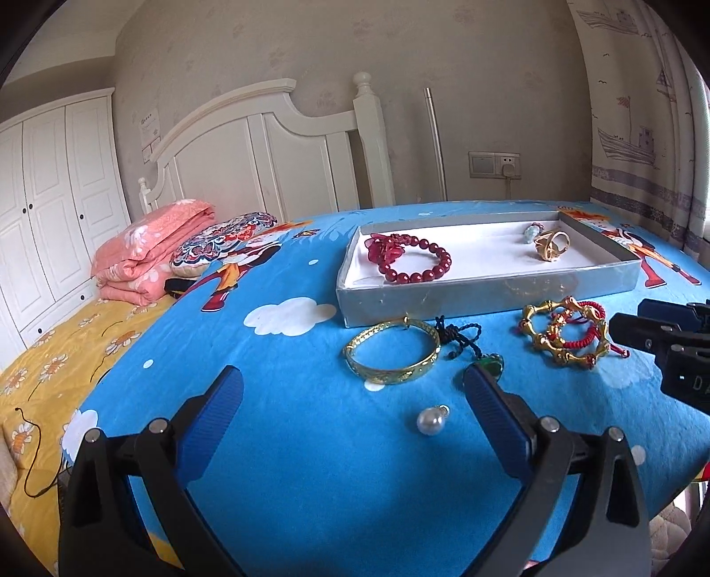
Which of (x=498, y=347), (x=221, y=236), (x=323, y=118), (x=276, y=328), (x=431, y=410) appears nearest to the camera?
(x=431, y=410)

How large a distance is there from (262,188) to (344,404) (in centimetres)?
106.4

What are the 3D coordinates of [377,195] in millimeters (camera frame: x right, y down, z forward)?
(78, -321, 864)

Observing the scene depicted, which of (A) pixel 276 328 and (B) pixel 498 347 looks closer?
(B) pixel 498 347

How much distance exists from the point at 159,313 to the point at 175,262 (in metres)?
0.194

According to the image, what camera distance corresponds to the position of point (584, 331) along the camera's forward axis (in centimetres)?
14.6

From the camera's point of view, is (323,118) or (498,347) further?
(323,118)

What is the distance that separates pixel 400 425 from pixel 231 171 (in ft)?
3.970

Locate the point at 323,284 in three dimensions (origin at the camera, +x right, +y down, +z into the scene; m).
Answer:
(-0.032, -0.008, 0.285)

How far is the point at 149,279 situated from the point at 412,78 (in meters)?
1.168

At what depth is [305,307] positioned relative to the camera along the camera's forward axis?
0.252 metres

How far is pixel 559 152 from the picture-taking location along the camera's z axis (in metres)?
0.624

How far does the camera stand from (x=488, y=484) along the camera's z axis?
86 mm

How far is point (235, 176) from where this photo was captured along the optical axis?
1.028 m

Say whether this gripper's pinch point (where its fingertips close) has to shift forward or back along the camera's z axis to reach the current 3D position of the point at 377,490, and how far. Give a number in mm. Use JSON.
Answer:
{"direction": "back", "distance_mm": 33}

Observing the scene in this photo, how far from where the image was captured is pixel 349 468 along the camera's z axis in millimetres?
110

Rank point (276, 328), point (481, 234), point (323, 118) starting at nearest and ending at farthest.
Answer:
point (276, 328), point (481, 234), point (323, 118)

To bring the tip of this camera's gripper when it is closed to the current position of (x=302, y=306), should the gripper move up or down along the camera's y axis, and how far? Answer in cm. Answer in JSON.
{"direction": "up", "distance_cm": 2.2}

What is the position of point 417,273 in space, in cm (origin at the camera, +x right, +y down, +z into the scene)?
(5.7, -1.7, 24.3)

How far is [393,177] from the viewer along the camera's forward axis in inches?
34.66

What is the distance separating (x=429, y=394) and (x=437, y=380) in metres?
0.011

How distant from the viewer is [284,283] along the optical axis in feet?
1.007

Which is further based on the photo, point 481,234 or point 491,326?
point 481,234

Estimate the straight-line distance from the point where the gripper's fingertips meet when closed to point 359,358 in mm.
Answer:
49

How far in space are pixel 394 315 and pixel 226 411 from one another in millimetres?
137

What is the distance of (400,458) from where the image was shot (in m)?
0.110

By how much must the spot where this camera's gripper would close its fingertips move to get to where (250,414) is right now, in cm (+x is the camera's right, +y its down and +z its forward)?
(-6.3, 4.0, 1.7)
